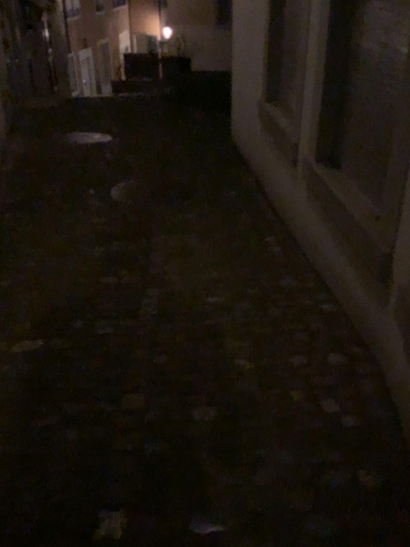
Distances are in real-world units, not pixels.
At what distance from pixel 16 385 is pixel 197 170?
3.21 metres

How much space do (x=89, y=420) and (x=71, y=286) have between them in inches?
42.7

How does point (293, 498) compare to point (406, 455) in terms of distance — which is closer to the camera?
point (293, 498)

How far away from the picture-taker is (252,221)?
372 cm

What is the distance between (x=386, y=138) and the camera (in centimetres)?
215

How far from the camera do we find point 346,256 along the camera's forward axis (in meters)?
2.54

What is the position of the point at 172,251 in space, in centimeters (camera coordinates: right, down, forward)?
(-20, -14, 328)

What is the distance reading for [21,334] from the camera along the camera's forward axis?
8.05 feet

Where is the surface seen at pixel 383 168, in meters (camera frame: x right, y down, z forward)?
(0.75, -0.44, 2.18)

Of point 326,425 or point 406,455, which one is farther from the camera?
point 326,425

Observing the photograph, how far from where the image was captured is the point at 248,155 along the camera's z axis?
4770mm

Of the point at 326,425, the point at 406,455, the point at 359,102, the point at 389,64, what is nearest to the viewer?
the point at 406,455

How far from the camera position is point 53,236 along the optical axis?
11.5 ft

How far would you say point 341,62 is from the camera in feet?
8.66

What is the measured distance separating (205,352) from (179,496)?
29.8 inches

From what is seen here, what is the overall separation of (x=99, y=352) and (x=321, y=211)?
54.8 inches

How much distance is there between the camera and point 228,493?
163 centimetres

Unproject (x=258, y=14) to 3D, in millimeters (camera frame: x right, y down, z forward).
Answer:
(416, -2027, 4066)

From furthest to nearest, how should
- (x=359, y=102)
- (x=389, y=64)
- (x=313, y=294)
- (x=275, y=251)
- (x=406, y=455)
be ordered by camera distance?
(x=275, y=251), (x=313, y=294), (x=359, y=102), (x=389, y=64), (x=406, y=455)

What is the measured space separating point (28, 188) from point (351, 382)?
11.1ft

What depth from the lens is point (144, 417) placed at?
194cm

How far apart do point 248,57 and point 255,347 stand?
2.86m
